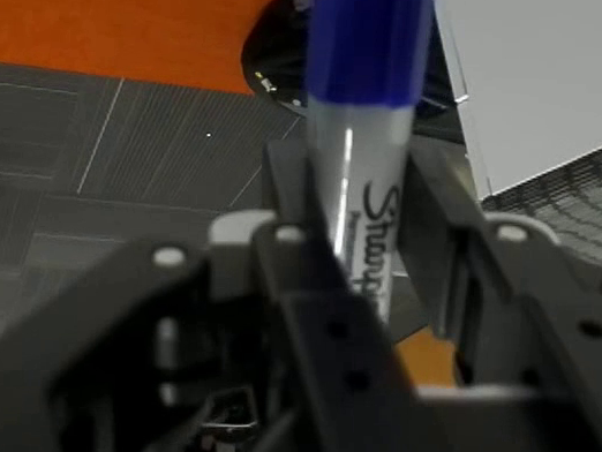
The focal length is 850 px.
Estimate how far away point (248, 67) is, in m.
1.719
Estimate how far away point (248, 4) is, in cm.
170.6
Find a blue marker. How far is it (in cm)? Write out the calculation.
Position in the image: (355, 35)
Edges: (308, 48), (427, 63)
Apparent size = sqrt((427 - 308)^2 + (63 - 48)^2) = 120 px
True size: about 1.9 cm
Depth = focal length * true size / apparent size = 850 * 1.9 / 120 = 13.5 cm
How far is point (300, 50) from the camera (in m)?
1.646
